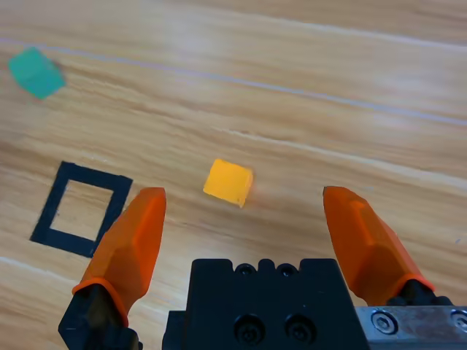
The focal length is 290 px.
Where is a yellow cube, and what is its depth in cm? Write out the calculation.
Pixel: (228, 181)
Edge pixels: (222, 199), (236, 164)
Apparent size = √((236 − 222)² + (199 − 164)²) = 38 px
Actual size ≈ 3.9 cm
Distance = focal length × actual size ÷ apparent size = 290 × 3.9 ÷ 38 = 29.8 cm
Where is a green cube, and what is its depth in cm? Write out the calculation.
Pixel: (34, 72)
Edge pixels: (19, 84), (52, 61)
Apparent size = √((52 − 19)² + (84 − 61)²) = 40 px
Actual size ≈ 4.9 cm
Distance = focal length × actual size ÷ apparent size = 290 × 4.9 ÷ 40 = 35.5 cm
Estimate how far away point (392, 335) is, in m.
0.071
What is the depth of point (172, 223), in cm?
32.8
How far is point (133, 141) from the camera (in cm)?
35.8
